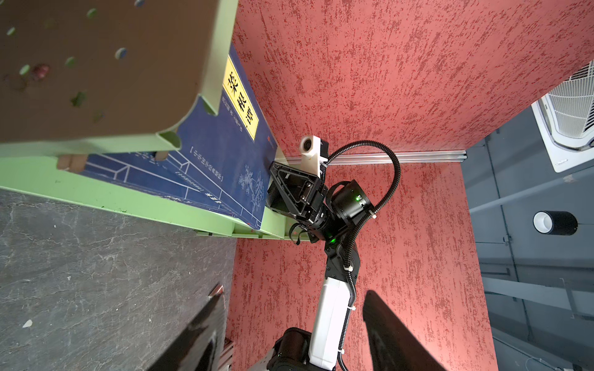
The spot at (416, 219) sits 843 mm from the camera.
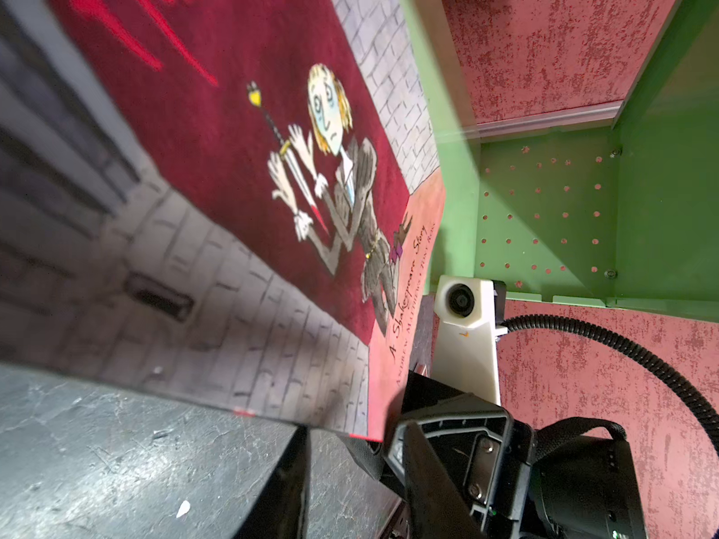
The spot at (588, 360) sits 640 mm from the camera.
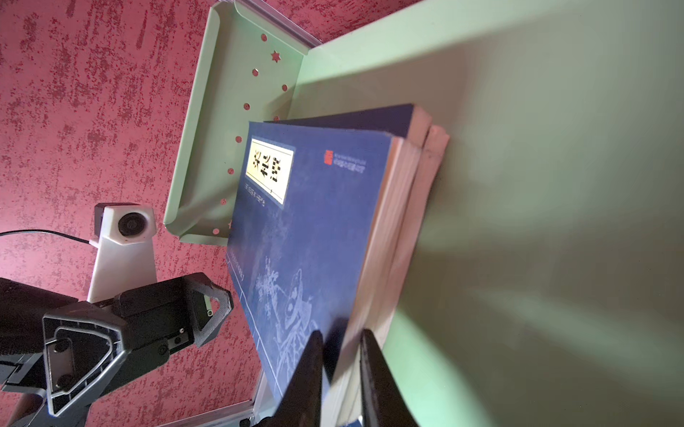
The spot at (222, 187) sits 238 mm from the camera.
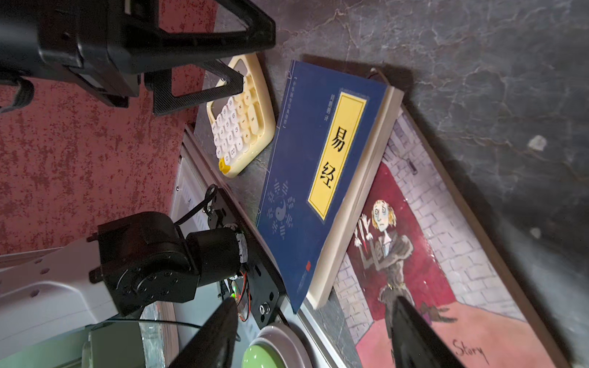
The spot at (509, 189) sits 129 mm from the camera.
